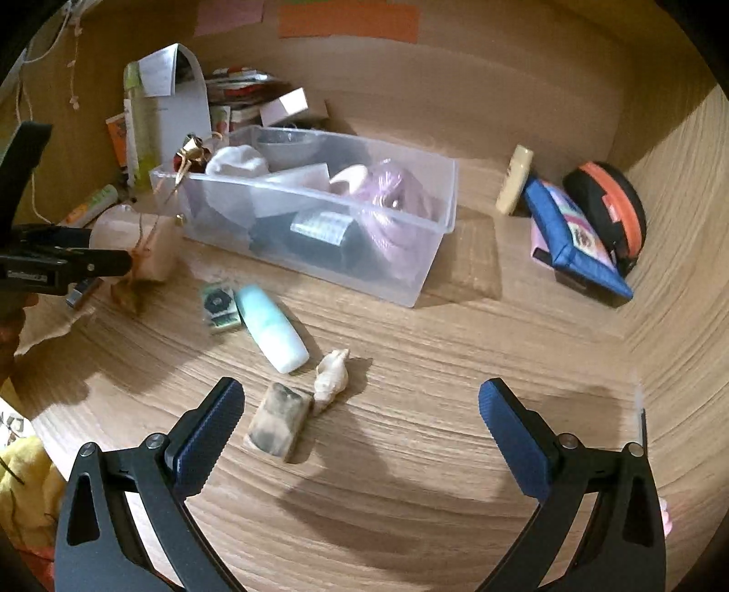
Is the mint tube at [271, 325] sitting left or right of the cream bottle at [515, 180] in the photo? left
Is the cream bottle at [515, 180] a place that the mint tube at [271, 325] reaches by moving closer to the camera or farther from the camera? farther
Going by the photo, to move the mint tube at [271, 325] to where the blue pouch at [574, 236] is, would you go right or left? right
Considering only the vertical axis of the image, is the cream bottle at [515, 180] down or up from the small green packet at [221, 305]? up
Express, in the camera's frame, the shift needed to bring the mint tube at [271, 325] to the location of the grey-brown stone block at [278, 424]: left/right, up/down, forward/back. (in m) right 0.013 meters / down 0.046 meters / back 0.039 meters
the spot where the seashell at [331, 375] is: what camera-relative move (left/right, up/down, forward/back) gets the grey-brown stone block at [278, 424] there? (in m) right 0.025 meters / up 0.021 meters / forward 0.021 meters
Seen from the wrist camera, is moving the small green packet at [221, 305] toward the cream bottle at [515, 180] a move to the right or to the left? right
